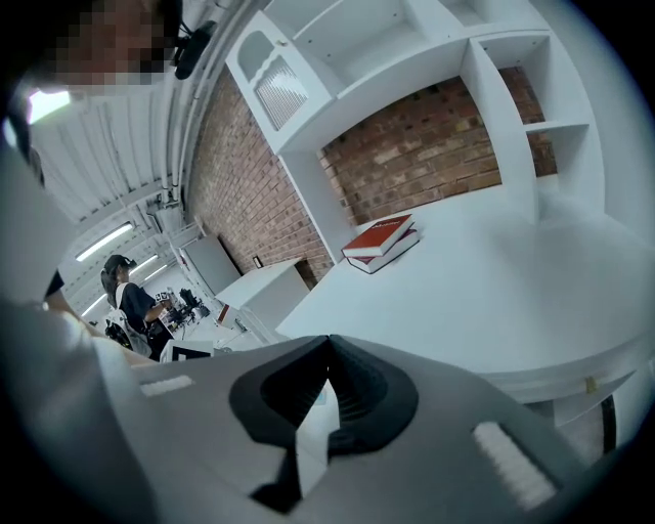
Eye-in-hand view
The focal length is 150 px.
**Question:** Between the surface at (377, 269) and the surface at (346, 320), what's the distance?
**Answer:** 19.3 centimetres.

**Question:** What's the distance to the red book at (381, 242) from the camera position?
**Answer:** 42.7 centimetres.

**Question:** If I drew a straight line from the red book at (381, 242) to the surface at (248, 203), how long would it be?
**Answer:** 131.3 centimetres.

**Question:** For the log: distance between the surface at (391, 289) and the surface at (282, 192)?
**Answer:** 97.0 centimetres.

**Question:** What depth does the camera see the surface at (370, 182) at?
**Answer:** 68.5 centimetres.

